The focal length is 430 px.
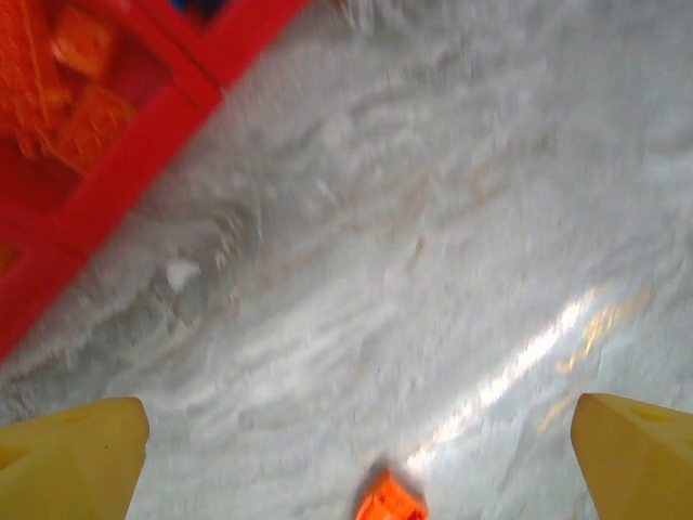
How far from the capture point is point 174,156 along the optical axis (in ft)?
0.794

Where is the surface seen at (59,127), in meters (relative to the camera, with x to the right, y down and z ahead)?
(-0.171, -0.078, 0.245)

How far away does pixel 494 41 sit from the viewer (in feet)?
0.860

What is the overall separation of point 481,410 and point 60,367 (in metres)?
0.269

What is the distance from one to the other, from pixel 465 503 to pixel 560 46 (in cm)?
29.1

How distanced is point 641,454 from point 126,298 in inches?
10.85

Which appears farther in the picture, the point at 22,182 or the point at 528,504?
the point at 528,504

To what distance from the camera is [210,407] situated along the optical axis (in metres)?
0.268

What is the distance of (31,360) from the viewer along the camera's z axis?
270 mm

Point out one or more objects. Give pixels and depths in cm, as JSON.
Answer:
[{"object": "tray wall", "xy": [130, 163], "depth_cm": 22.9}]

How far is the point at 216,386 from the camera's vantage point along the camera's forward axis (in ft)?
0.877

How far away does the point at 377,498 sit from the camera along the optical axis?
0.819 ft

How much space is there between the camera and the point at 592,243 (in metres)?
0.261

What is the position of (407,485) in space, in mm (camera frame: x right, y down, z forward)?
(35, 141, 265)

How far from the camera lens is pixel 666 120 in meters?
0.260

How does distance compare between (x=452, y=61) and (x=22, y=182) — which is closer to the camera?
(x=22, y=182)

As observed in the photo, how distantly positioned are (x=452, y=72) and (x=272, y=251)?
0.158 meters
